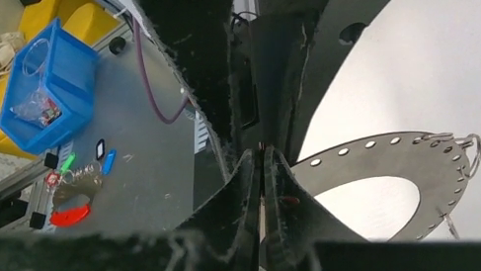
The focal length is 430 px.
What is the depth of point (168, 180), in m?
0.62
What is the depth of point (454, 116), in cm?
41.3
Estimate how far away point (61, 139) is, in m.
0.86
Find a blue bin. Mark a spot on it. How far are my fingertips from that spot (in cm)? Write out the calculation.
Where the fingertips would meet: at (263, 157), depth: about 14.9 cm
Blue bin: at (55, 62), depth: about 83.0 cm
Forward = object depth - fingertip depth = 83.0 - 14.9 = 68.1 cm
Right of the fingertips: about -41.2 cm
Down from the fingertips: about -10.4 cm
Total distance = sqrt(forward^2 + right^2 + down^2) = sqrt(68.1^2 + (-41.2)^2 + (-10.4)^2) = 80.3 cm
